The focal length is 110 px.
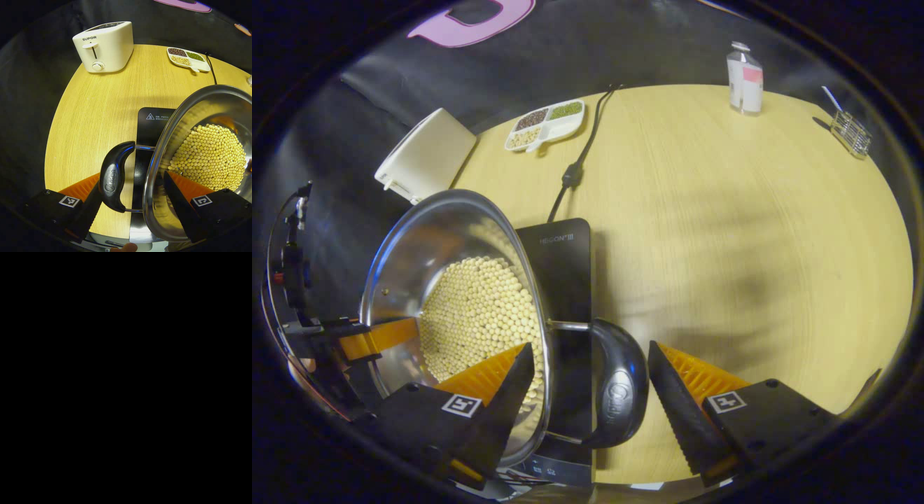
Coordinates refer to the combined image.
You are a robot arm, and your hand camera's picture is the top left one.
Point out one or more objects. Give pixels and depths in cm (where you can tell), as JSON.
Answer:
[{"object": "white toaster", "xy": [104, 46], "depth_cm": 19.0}, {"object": "divided bean dish", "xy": [189, 59], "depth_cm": 27.7}, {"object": "pot", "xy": [247, 105]}]

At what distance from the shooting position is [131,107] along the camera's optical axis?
9.52 inches

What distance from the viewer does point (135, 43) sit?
0.366 metres

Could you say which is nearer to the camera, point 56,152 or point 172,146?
point 172,146

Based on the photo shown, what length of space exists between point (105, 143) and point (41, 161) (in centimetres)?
18.9

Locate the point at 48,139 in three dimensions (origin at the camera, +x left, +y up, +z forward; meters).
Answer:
(0.195, -0.038, 0.230)

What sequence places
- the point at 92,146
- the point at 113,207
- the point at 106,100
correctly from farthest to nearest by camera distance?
the point at 106,100
the point at 92,146
the point at 113,207

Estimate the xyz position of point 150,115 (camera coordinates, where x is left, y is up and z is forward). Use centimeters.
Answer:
(-4.0, 2.0, 17.8)

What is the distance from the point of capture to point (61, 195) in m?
0.067

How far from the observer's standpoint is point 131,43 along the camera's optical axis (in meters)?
0.288

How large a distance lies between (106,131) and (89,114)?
0.061m

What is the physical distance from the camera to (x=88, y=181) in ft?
0.367

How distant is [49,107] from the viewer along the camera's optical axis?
26.7cm

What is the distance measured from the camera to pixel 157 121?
0.174 metres

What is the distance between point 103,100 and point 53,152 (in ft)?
0.607

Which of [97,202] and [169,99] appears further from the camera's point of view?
[169,99]

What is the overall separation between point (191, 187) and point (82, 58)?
364 mm

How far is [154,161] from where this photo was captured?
0.307 feet
